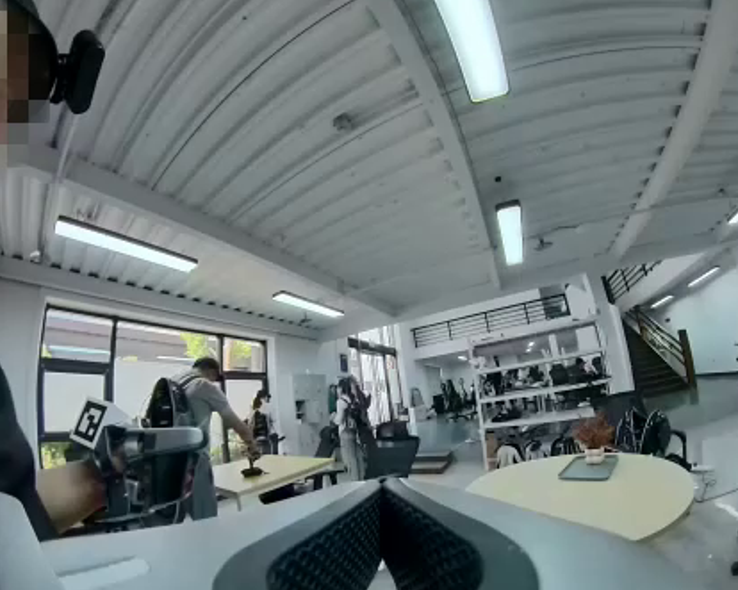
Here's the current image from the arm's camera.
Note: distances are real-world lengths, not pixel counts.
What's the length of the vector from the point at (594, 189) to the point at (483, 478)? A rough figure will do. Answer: roughly 2.9 m
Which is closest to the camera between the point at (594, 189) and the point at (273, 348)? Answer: the point at (594, 189)
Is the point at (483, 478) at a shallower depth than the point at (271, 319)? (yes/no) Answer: yes
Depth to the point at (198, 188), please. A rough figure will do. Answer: roughly 1.9 m
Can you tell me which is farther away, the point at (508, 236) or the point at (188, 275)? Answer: the point at (188, 275)
